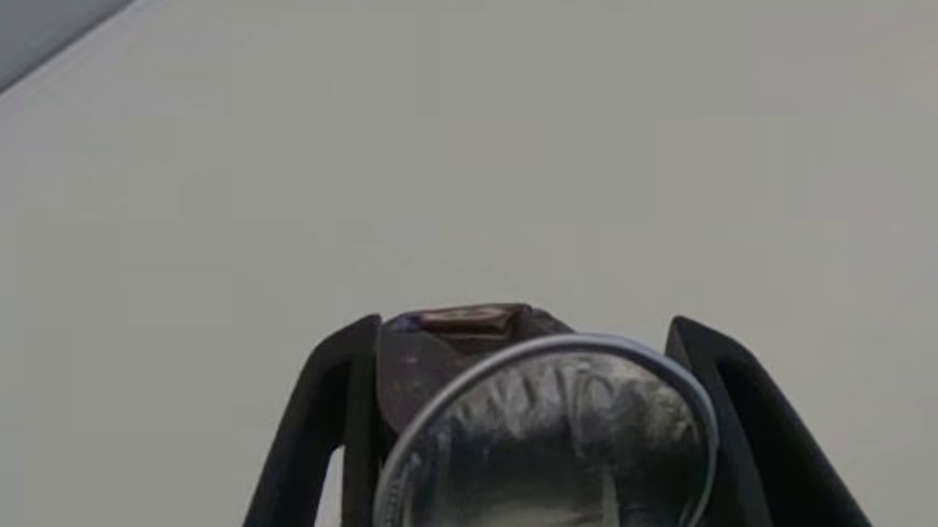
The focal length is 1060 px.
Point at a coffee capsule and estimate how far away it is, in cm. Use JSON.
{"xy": [544, 482], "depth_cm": 9.8}
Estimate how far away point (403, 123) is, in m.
0.212
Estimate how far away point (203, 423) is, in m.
0.176
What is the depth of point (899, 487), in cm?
16.7
